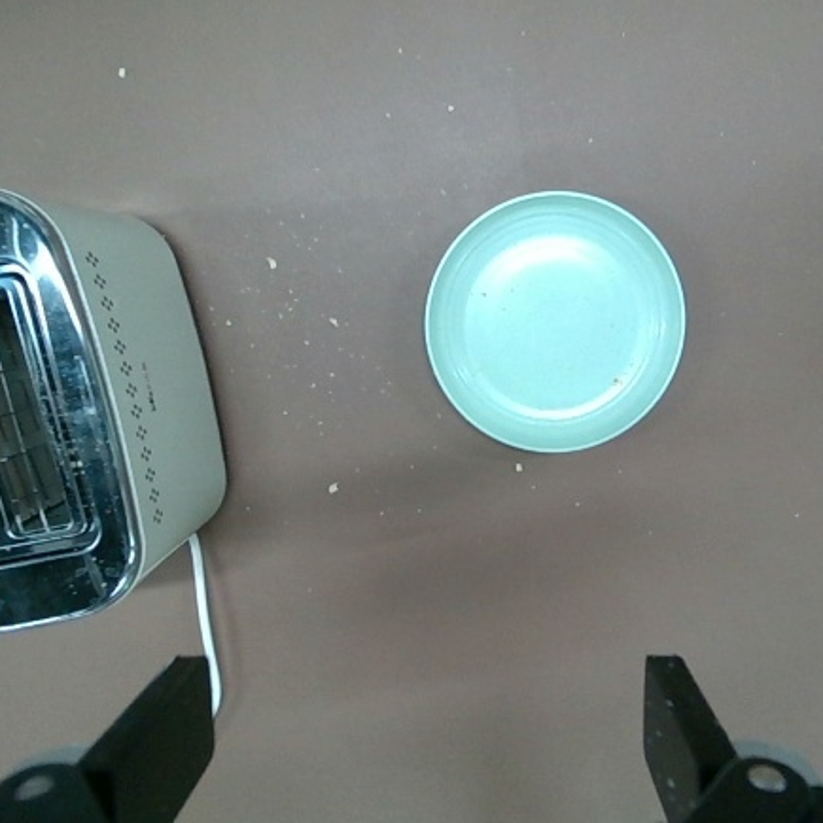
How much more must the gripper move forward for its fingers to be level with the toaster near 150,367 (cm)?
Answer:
About 30.7 cm, forward only.
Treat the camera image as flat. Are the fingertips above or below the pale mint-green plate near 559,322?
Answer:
In the camera image, the fingertips are below the pale mint-green plate near 559,322.
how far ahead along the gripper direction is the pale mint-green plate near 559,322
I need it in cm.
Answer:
I'd say 41.9 cm.
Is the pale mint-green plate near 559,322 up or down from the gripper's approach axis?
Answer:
The gripper should go up.
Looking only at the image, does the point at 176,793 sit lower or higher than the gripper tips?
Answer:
In the image, the point at 176,793 appears lower than the gripper tips.
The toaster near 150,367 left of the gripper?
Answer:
Yes.
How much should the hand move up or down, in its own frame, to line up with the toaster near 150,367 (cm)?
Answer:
It's 5.2 cm up.
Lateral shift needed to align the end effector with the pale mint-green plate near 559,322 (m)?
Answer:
Probably 0.074 m right.
